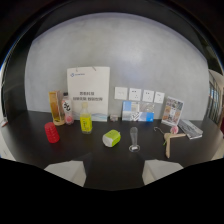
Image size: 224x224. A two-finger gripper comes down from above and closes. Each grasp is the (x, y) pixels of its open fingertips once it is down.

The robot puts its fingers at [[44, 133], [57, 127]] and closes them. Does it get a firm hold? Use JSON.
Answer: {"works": true}

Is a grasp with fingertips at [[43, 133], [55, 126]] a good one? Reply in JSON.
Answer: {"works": true}

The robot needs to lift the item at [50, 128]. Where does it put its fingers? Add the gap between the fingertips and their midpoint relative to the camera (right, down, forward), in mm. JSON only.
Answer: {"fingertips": [[44, 132], [57, 128]], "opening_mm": 82, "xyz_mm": [-301, 88, 346]}

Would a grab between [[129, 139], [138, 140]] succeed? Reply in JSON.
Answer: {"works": true}

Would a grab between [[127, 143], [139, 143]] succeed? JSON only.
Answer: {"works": true}

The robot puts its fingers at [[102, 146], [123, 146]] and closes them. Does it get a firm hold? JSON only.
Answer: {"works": false, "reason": "misses"}

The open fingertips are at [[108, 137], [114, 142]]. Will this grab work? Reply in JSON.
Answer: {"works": false, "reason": "too_narrow"}

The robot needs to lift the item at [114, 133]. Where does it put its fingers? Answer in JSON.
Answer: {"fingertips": [[101, 139], [121, 139]]}

